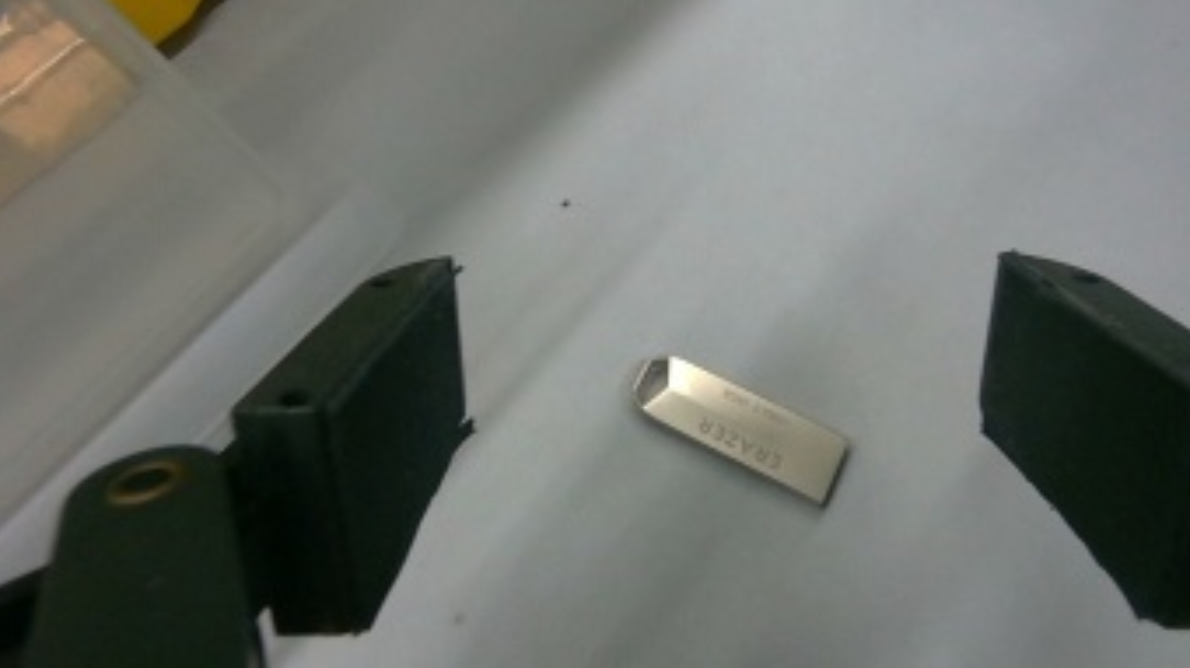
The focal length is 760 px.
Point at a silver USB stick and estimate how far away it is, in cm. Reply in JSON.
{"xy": [740, 428], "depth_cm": 13.0}
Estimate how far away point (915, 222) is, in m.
0.146
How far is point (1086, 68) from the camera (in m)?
0.158
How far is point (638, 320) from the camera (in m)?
0.141
